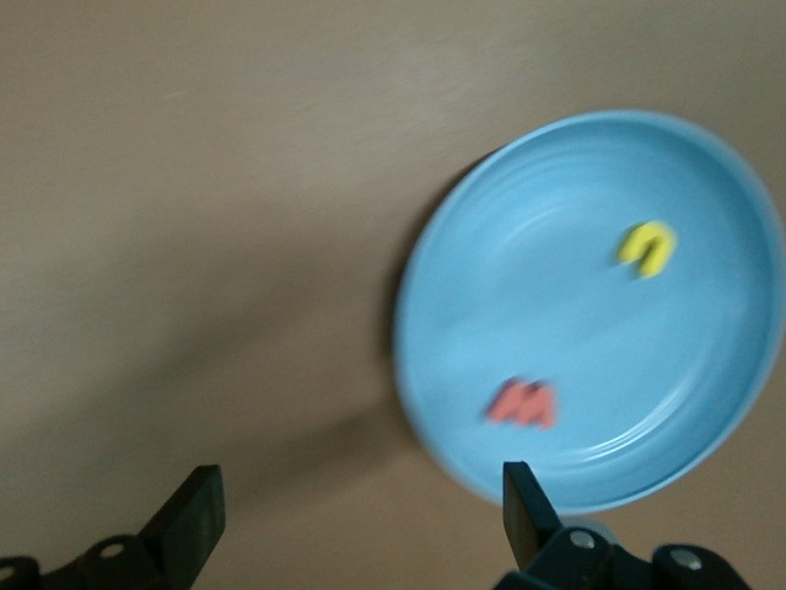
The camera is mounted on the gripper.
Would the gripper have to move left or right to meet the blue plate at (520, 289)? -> right
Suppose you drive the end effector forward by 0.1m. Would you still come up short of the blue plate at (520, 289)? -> no
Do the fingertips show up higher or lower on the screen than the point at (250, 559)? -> higher
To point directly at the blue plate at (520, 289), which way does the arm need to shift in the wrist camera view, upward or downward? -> up
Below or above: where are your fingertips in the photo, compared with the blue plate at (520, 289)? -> below
